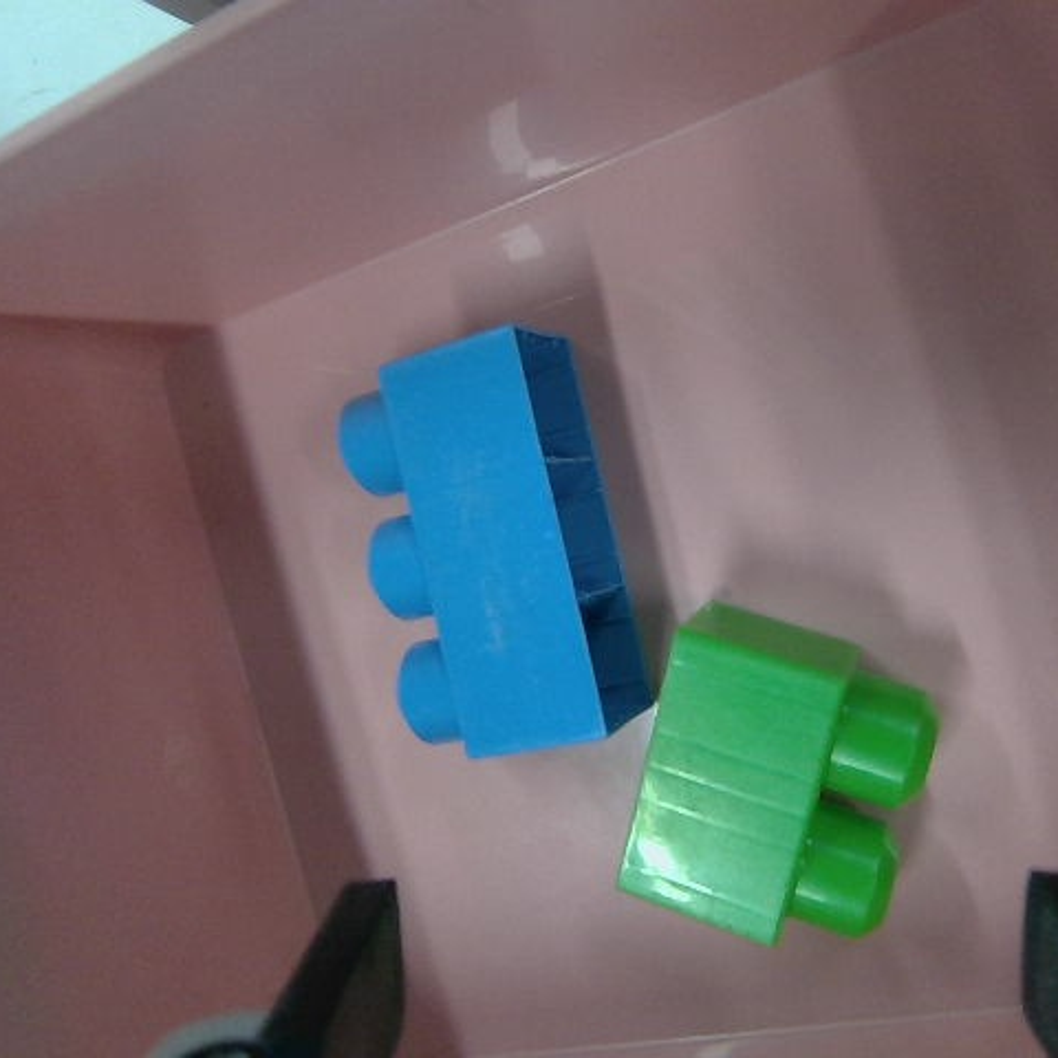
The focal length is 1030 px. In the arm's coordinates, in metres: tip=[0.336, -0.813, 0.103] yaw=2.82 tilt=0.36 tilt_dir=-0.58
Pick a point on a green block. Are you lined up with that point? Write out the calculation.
Green block: pixel (770, 721)
Going straight down, the gripper lands at: (784, 793)
Offset right in the picture ≈ -0.003 m
Offset up in the picture ≈ 0.015 m
Picture right, in the arm's axes = (cos(yaw), sin(yaw)) = (cos(2.82), sin(2.82)) = (-0.949, 0.316)
Picture up, in the arm's axes = (-sin(yaw), cos(yaw)) = (-0.316, -0.949)
Move = offset right * picture right + offset up * picture up = -0.003 * (-0.949, 0.316) + 0.015 * (-0.316, -0.949) = (-0.002, -0.015) m
New position = tip + move = (0.336, -0.813) + (-0.002, -0.015) = (0.334, -0.828) m
Length of the move = sqrt((-0.002)^2 + (-0.015)^2) = 0.015 m
Lined up (within 0.02 m)? 0.015 < 0.02, so yes
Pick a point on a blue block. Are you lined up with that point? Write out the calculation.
Blue block: pixel (501, 552)
Going straight down, the gripper lands at: (784, 793)
Offset right in the picture ≈ -0.064 m
Offset up in the picture ≈ 0.052 m
Picture right, in the arm's axes = (cos(yaw), sin(yaw)) = (cos(2.82), sin(2.82)) = (-0.949, 0.316)
Picture up, in the arm's axes = (-sin(yaw), cos(yaw)) = (-0.316, -0.949)
Move = offset right * picture right + offset up * picture up = -0.064 * (-0.949, 0.316) + 0.052 * (-0.316, -0.949) = (0.044, -0.070) m
New position = tip + move = (0.336, -0.813) + (0.044, -0.070) = (0.380, -0.883) m
Length of the move = sqrt(0.044^2 + (-0.070)^2) = 0.083 m
Lined up (within 0.02 m)? 0.083 >= 0.02, so no
